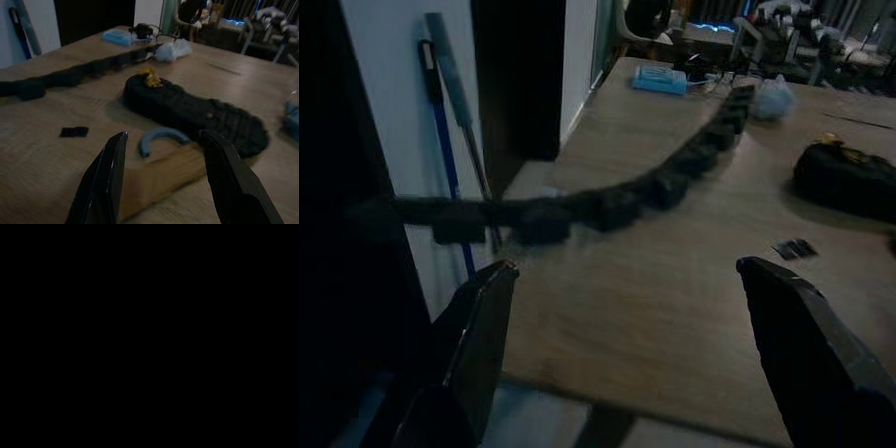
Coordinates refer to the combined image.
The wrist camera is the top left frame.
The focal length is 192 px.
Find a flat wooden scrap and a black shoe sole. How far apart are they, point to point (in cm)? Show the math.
Flat wooden scrap: pixel (161, 179), depth ≈ 17.6 cm
Black shoe sole: pixel (194, 114), depth ≈ 24.1 cm
Difference in the image plane ≈ 7.3 cm
Depth difference = 24.1 - 17.6 = 6.5 cm
Distance = √(difference in the image plane² + depth difference²) = √(7.3² + 6.5²) = 9.8 cm
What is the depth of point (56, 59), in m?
0.385
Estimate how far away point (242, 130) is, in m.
0.230
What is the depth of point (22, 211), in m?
0.146
